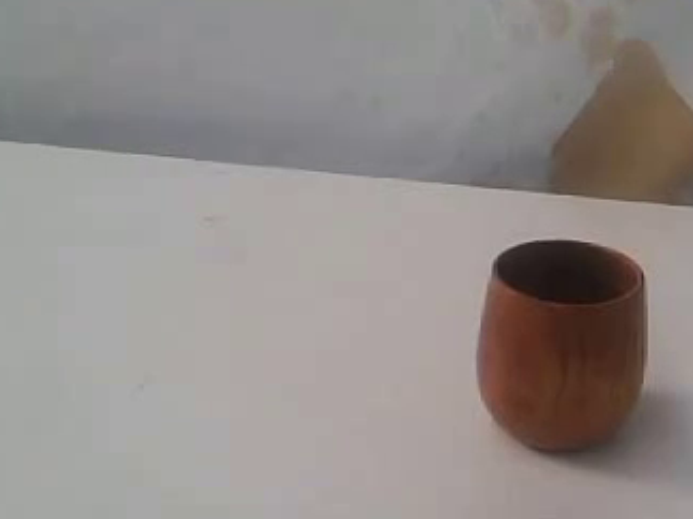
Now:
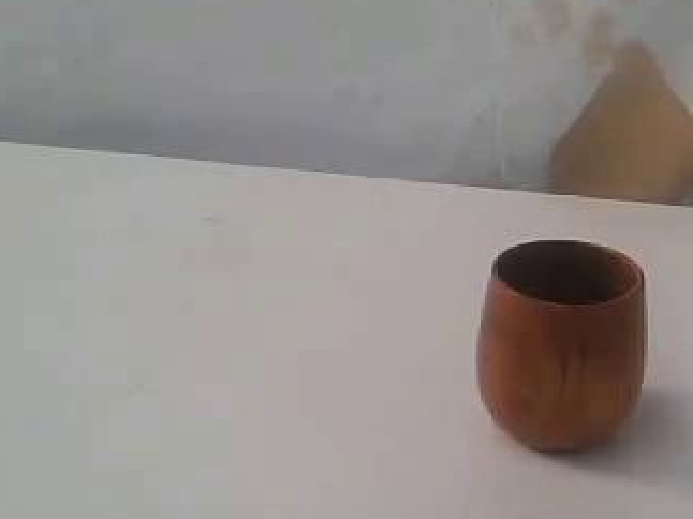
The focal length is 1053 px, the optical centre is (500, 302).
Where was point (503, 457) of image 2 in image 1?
[503, 457]
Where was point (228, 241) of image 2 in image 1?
[228, 239]
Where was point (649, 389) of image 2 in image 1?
[648, 388]
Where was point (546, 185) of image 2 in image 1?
[545, 183]
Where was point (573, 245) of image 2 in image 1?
[573, 245]
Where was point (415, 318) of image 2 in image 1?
[415, 317]
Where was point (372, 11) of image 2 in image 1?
[371, 9]
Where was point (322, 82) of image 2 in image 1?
[322, 80]
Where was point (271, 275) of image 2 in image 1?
[271, 274]
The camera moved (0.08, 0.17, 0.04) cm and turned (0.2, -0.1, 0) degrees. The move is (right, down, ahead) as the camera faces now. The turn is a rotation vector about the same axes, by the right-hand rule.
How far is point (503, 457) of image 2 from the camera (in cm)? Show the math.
Match in image 1: (503, 457)
Lens distortion: small
Corrected for the turn = (503, 457) rotated by (-0.2, 0.1, 0) degrees = (505, 461)
Parallax in y = 461 - 457 = 4 px, too small to triangulate
Estimated depth ~ 45.5 cm
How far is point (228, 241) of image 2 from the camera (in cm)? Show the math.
Match in image 1: (228, 239)
Lens distortion: small
Corrected for the turn = (228, 239) rotated by (-0.2, 0.1, 0) degrees = (230, 243)
Parallax in x = 230 - 228 = 2 px, too small to triangulate
Estimated depth ~ 64.1 cm
